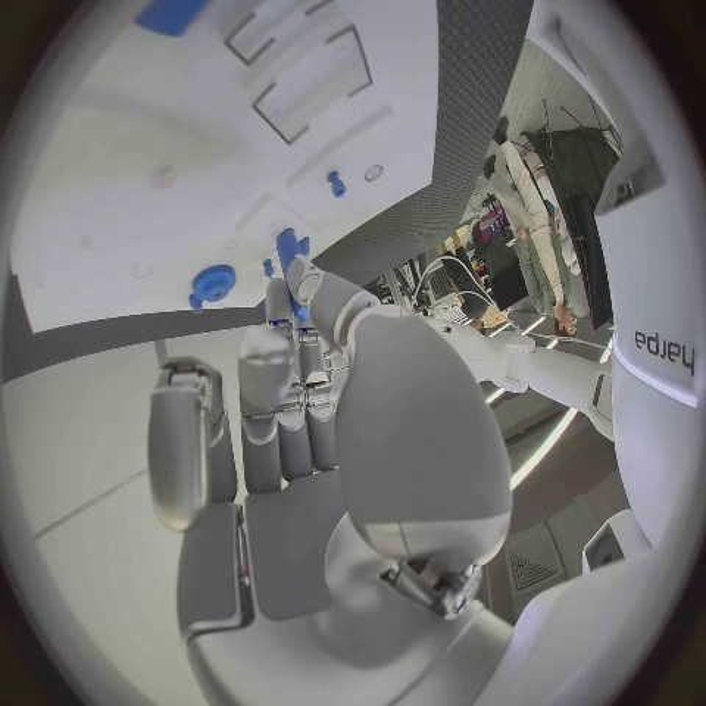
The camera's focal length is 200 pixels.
Prompt: how far is it the blue gear @ (214, 283) to the spot at (390, 141)
Measure in cm. Roughly is fine.
Response: 24 centimetres

Prompt: Which of the two, the spot at (390, 141) or the blue gear @ (214, 283), is further from the camera?
Response: The blue gear @ (214, 283)

Prompt: quick q: the spot at (325, 258) under 60 centimetres from the cam?
Response: Yes

